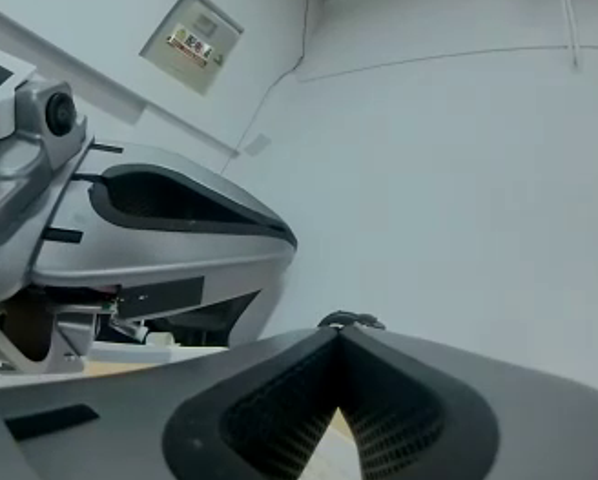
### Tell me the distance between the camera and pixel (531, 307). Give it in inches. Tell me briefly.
Close to 24.3 inches.

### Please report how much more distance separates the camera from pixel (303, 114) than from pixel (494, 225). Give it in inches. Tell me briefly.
By about 33.2 inches.

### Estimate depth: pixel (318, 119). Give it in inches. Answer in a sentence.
The camera is 57.8 inches from pixel (318, 119).

